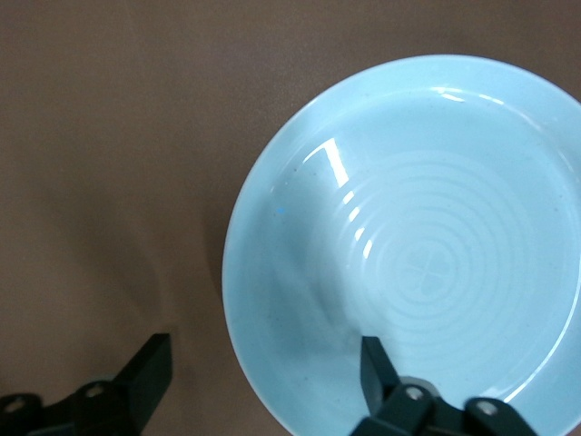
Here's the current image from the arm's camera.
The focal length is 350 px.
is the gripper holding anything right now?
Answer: no, there's nothing gripped between its fingers.
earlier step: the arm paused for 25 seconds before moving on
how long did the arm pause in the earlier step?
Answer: 25 seconds
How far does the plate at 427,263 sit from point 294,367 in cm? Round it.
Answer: 8
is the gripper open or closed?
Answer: it's open, with a wide gap between the fingers.
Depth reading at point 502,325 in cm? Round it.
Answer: 17
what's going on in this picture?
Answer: a shiny light blue plate sits on a plain brown surface, with two black gripper fingers showing at the bottom.
